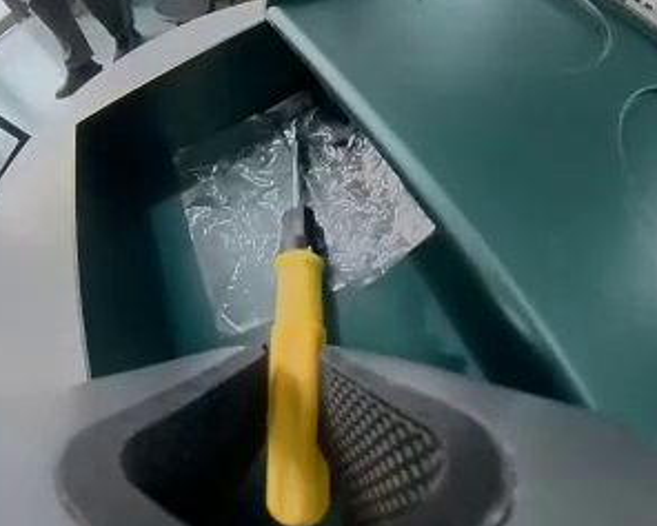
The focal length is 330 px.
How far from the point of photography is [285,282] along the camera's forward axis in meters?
0.12

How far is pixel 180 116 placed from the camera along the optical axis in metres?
0.16

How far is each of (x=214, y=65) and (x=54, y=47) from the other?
9.725 feet

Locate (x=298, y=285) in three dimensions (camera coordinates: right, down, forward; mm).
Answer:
(-10, 8, 115)

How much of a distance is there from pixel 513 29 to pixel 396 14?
1.94 inches

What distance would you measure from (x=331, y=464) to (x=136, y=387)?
63 millimetres

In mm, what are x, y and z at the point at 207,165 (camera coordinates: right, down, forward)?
(-68, -54, 176)

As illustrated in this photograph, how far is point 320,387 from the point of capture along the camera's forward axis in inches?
4.22

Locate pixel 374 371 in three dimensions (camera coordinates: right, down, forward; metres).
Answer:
(0.012, 0.029, 0.090)

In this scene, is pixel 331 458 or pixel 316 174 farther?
pixel 316 174

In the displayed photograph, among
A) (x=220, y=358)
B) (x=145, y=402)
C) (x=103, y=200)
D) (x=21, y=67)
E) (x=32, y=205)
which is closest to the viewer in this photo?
(x=145, y=402)

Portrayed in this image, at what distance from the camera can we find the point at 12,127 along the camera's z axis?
1.12 meters

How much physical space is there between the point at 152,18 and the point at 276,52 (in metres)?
2.35

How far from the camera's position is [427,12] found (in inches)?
4.43

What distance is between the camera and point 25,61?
1747 millimetres

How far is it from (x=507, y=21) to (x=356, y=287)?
5.11 inches

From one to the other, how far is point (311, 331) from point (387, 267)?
0.05m

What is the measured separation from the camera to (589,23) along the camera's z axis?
10.3cm

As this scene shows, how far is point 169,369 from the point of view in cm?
8.8

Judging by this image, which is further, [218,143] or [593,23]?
[218,143]

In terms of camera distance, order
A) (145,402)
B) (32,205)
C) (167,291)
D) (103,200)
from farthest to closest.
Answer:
(32,205) > (167,291) > (103,200) > (145,402)

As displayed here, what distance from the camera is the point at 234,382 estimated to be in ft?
0.30

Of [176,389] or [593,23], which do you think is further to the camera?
[593,23]
